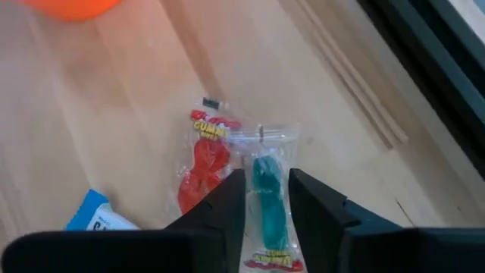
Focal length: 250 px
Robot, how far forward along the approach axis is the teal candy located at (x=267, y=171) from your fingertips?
11mm

